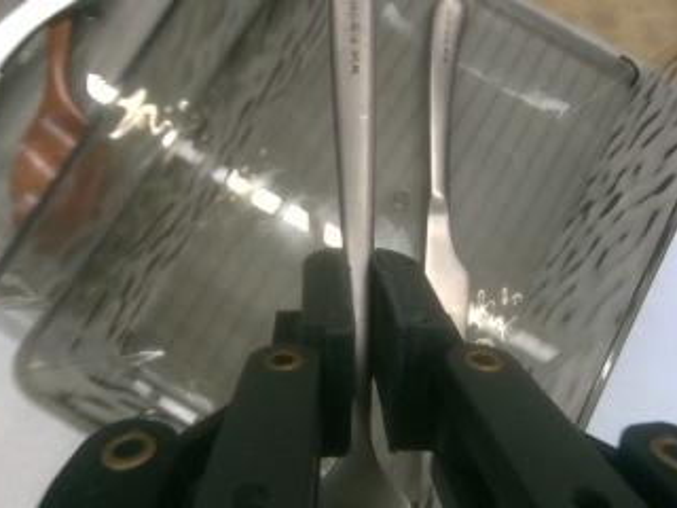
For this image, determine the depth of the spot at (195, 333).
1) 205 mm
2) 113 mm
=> 1
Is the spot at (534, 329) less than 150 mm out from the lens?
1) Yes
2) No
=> 2
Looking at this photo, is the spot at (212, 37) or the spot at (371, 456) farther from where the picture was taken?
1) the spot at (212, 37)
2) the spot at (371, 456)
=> 1
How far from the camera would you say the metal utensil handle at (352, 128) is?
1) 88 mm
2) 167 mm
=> 1
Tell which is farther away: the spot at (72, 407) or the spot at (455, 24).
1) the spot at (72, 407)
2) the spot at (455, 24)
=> 2
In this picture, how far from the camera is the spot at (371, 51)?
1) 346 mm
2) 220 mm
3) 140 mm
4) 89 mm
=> 4
